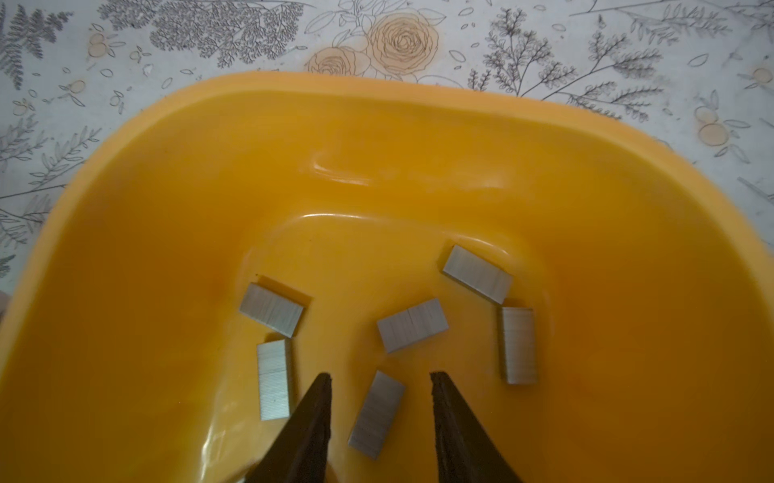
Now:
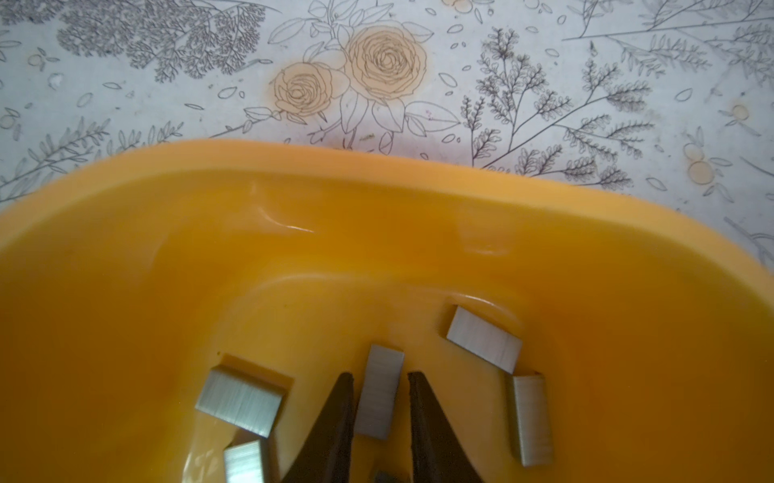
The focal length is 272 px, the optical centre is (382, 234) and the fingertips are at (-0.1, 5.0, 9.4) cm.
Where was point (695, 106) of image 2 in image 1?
[711, 71]
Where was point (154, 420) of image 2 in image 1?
[208, 312]
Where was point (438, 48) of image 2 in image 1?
[449, 29]
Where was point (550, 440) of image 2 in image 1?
[535, 365]
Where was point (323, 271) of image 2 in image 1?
[341, 209]
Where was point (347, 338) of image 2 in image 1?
[359, 268]
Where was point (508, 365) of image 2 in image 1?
[498, 297]
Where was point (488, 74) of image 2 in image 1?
[495, 49]
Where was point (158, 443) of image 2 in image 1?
[210, 331]
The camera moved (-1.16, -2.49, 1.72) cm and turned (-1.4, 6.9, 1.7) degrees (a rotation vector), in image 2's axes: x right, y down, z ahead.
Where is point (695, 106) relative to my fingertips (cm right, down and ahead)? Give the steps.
Same point in image 1: (711, 71)
Lens distortion: small
Without the rotation = (711, 71) rotated by (1.4, -6.9, -1.7) degrees = (640, 74)
Parallax in x = 640 − 695 = -55 px
Pixels from centre = 640 − 382 = 258 px
Depth = (focal length × move right − pixels from centre × move ahead) / parallax = (272 × (-1.16) − 258 × 1.72) / (-55) = (-315.52 − 443.76) / (-55) = -759.28 / (-55) = 13.8 cm
Right of the camera ≈ 16.0 cm
Down from the camera ≈ -6.1 cm
Offset = (right, down, depth) − fingertips = (16.0, -6.1, 13.8) − (-0.1, 5.0, 9.4) = (16.1, -11.1, 4.4) cm
Between the fingers? no
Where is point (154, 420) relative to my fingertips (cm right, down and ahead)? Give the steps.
Same point in image 1: (208, 312)
Lens distortion: small
Without the rotation = (208, 312) rotated by (1.4, -6.9, -1.7) degrees = (162, 318)
Parallax in y = 318 − 420 = -102 px
Pixels from centre = 318 − 234 = 84 px
Depth = (focal length × move down − pixels from centre × move ahead) / parallax = (272 × (-2.49) − 84 × 1.72) / (-102) = (-677.28 − 144.48) / (-102) = -821.76 / (-102) = 8.1 cm
Right of the camera ≈ -6.8 cm
Down from the camera ≈ 5.2 cm
Offset = (right, down, depth) − fingertips = (-6.8, 5.2, 8.1) − (-0.1, 5.0, 9.4) = (-6.7, 0.2, -1.3) cm
Between the fingers? no
